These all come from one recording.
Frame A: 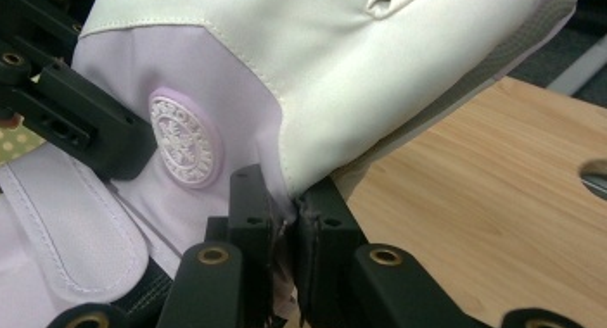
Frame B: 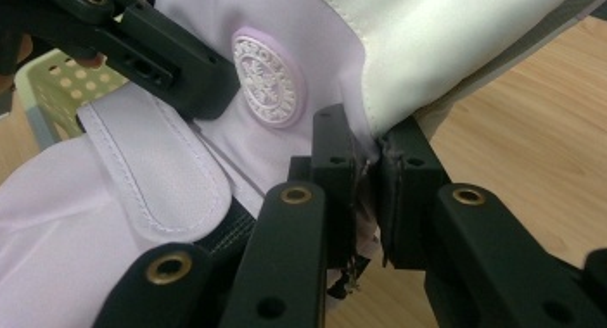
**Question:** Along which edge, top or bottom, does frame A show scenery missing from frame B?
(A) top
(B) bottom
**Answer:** (A)

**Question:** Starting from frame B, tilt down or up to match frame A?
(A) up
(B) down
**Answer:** (A)

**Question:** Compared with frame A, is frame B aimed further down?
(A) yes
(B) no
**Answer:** (A)

